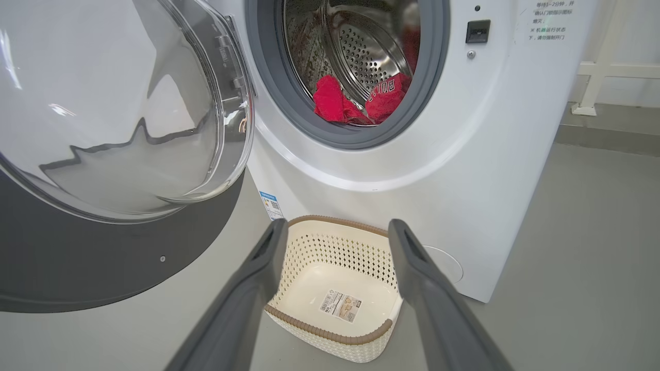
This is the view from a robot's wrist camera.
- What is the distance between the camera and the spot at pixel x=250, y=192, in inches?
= 39.1
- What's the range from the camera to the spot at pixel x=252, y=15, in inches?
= 16.1
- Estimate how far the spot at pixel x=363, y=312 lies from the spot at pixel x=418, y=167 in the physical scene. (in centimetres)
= 32.6
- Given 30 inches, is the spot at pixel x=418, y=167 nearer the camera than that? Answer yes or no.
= yes
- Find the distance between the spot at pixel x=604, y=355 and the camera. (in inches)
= 15.5
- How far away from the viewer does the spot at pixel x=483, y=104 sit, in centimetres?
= 29.4
